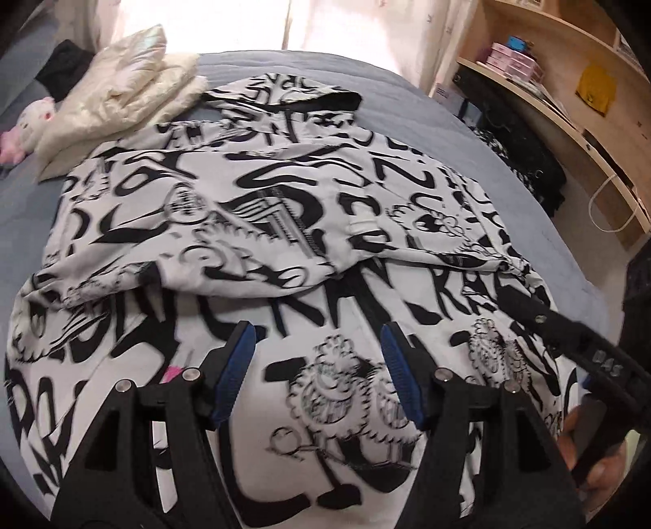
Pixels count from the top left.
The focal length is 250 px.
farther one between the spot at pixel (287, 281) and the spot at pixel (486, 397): spot at pixel (287, 281)
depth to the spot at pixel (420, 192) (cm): 37.7
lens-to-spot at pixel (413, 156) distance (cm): 44.8
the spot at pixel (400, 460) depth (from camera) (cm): 14.0
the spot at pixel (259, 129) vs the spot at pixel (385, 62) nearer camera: spot at pixel (259, 129)
